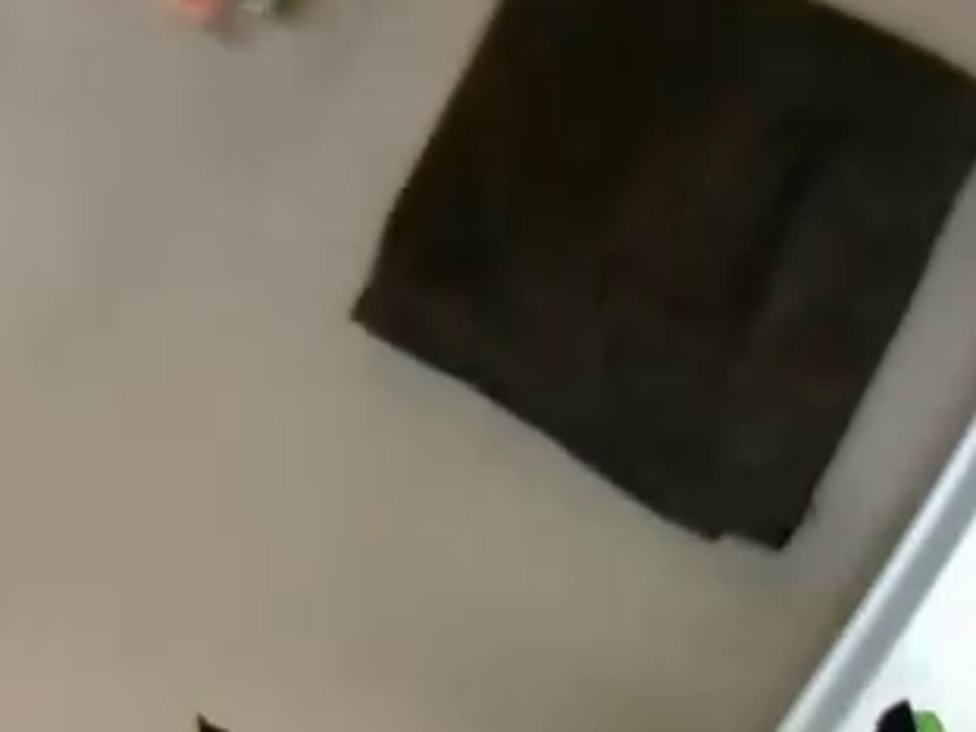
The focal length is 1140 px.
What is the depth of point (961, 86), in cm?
32.8
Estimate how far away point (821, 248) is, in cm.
33.3
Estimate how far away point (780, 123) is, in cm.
34.1
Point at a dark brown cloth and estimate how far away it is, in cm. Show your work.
Position in the image: (680, 214)
Edge pixels: (446, 112), (892, 331)
Apparent size = √((892 − 446)² + (331 − 112)²) = 497 px
Real size ≈ 16.0 cm
Depth = focal length × real size / apparent size = 1140 × 16.0 / 497 = 36.7 cm
